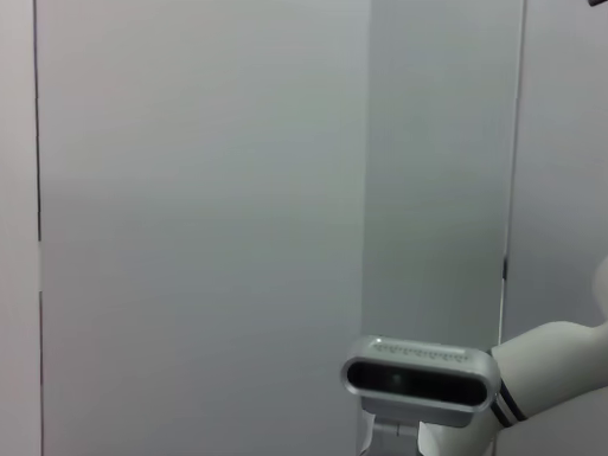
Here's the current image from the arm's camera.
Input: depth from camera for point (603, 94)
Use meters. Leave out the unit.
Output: 1.366
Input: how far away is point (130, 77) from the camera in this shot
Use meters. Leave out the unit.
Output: 0.844
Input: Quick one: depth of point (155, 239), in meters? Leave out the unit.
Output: 0.865
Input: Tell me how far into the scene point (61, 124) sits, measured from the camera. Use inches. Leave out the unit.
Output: 33.2
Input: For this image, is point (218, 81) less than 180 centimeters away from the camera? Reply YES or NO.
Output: YES
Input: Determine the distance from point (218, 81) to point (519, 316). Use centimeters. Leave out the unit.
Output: 82.4
